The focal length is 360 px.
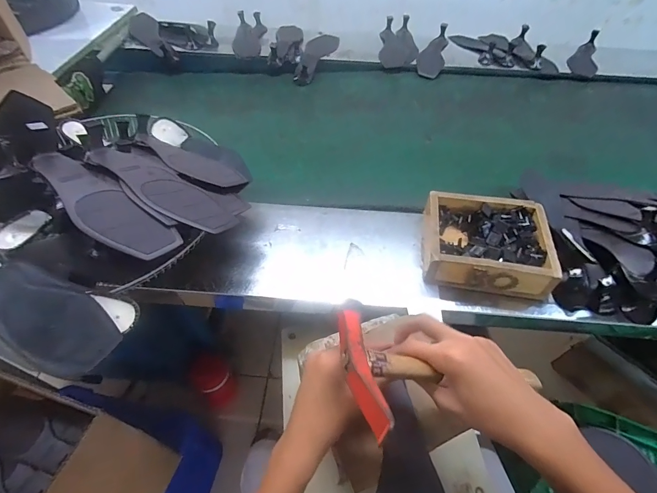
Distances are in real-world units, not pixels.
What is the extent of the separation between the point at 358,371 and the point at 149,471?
66.3 cm

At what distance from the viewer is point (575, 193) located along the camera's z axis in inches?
25.94

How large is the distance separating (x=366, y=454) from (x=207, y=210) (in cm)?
36.4

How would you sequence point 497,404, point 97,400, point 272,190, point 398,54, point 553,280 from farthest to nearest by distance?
point 398,54 > point 97,400 > point 272,190 > point 553,280 > point 497,404

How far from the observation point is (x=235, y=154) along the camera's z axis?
605mm

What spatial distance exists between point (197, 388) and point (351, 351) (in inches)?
35.46

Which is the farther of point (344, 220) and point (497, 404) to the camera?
point (344, 220)

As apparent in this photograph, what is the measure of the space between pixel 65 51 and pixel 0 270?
3.406ft

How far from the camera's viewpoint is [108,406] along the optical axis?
0.930 m

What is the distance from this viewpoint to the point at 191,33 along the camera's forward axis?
40.96 inches

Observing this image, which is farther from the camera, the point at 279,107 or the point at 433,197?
the point at 279,107

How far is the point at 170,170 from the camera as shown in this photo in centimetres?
53.4

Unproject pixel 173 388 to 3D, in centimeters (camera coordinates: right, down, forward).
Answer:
(-43.9, 40.0, 101.1)

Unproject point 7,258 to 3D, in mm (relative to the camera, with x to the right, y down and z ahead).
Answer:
(-408, 15, 456)

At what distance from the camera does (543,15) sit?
65.89 inches

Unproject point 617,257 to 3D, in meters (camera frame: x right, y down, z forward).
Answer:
(0.420, 0.016, 0.521)

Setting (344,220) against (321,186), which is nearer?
(344,220)

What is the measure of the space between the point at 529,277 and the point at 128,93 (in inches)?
44.57

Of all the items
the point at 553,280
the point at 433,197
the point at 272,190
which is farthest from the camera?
the point at 272,190

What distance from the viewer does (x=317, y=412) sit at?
34.6 cm

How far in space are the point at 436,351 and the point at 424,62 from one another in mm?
938

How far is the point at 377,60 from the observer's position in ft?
3.308

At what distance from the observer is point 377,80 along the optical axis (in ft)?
3.199
